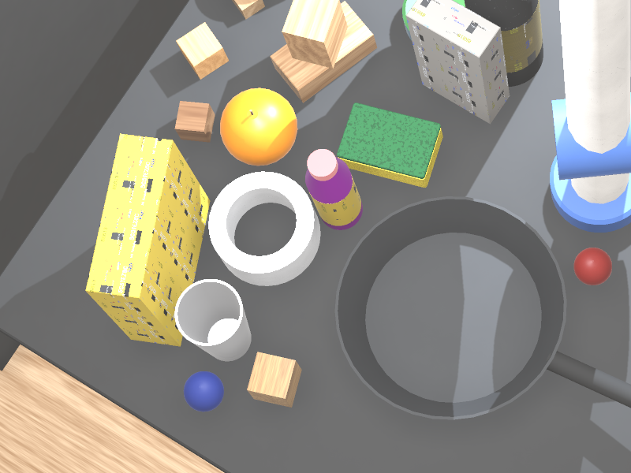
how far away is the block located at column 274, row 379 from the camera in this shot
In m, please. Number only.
1.99
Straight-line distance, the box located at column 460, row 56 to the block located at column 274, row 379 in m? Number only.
0.38
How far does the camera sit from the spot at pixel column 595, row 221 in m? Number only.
2.00
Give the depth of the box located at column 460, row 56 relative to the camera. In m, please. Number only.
1.95
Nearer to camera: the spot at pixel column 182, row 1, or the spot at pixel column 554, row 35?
spot at pixel column 554, row 35
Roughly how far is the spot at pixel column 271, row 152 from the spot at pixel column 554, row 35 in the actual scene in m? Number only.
0.34
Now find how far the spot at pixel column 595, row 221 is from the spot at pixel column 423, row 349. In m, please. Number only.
0.22
